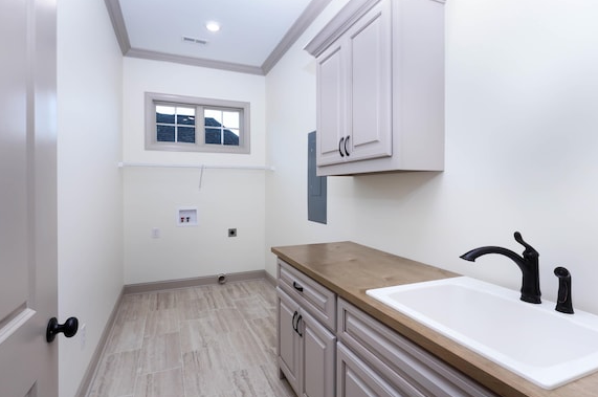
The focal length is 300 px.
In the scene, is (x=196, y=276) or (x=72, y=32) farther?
(x=196, y=276)

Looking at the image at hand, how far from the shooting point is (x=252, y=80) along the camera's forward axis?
4.12 m

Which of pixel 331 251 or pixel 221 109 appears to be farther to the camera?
pixel 221 109

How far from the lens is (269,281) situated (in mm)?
3999

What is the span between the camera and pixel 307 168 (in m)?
2.93

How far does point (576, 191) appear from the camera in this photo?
1.03 metres

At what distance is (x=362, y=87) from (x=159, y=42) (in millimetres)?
2785

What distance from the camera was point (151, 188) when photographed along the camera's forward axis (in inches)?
145

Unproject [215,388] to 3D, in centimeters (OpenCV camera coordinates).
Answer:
(-54, 123, 197)

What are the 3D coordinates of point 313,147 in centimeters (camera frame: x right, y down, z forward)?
(13, -47, 278)

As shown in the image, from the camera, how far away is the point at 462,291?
1.26 m

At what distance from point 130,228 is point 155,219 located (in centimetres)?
29

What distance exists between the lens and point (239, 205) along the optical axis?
410 centimetres

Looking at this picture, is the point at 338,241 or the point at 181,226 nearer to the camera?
the point at 338,241

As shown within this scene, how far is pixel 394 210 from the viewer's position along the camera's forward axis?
185cm

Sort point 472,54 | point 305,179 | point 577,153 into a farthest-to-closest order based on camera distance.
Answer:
point 305,179, point 472,54, point 577,153

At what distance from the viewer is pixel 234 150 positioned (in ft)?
13.3

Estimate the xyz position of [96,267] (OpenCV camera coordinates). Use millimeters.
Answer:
(-1501, 513, 2248)

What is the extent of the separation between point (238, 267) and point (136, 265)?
1228mm

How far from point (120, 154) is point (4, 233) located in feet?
10.7

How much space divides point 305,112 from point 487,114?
6.10 ft

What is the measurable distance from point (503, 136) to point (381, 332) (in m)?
0.94

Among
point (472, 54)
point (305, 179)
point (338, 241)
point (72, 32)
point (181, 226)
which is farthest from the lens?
point (181, 226)
